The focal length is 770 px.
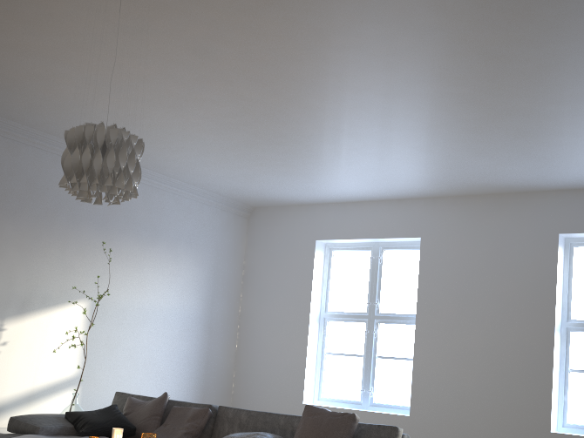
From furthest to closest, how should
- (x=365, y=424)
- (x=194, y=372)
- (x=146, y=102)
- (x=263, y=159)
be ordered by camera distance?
(x=194, y=372) > (x=263, y=159) > (x=146, y=102) > (x=365, y=424)

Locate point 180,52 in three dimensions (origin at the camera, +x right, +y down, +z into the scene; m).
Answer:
(-0.63, -0.94, 4.48)

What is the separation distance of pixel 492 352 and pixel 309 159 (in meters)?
2.38

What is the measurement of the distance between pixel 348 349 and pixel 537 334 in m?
2.05

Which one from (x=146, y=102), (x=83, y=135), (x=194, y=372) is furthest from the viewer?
(x=194, y=372)

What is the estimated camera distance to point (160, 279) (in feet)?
24.7

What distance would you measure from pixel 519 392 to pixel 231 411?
8.76 ft

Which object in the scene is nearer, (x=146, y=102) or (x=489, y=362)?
(x=146, y=102)

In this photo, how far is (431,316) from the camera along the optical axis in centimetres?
725

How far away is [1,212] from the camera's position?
20.0 ft

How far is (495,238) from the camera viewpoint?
23.2 feet

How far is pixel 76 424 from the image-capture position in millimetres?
5459

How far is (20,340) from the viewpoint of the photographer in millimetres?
6170

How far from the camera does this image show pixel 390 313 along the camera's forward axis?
7.74 m

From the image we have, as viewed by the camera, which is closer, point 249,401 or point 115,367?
point 115,367

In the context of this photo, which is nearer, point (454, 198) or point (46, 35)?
point (46, 35)

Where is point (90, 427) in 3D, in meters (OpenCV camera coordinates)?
(-1.42, 1.47, 5.37)

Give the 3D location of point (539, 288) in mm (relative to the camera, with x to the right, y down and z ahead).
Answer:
(2165, 612, 6739)

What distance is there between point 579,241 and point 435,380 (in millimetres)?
1797

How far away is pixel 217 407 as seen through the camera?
5651 millimetres

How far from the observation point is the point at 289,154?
21.0 feet

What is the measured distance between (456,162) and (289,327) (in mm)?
2818

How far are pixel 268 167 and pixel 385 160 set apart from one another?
43.5 inches
